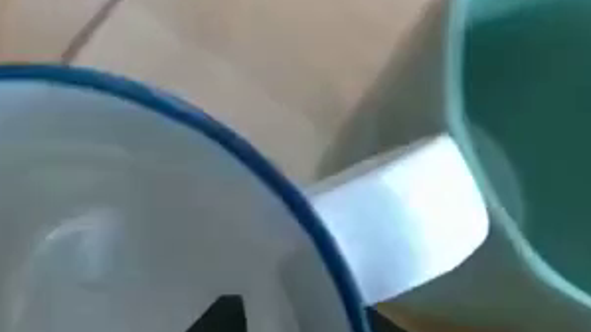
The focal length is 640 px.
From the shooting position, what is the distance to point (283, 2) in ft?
0.725

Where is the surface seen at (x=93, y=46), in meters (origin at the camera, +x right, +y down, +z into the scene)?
(-0.063, -0.037, 0.198)

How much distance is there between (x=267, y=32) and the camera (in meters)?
0.216

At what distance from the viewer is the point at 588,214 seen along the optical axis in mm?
194

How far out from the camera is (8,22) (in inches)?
9.39

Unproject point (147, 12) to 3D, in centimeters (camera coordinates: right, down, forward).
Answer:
(-4.8, -4.9, 20.6)

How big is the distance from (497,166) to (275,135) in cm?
7.4

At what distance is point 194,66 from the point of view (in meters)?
0.205

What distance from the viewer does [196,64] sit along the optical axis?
20.6 cm

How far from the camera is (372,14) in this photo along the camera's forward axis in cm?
23.0

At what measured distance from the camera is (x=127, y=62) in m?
0.199

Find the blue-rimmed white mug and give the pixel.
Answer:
[0, 315]
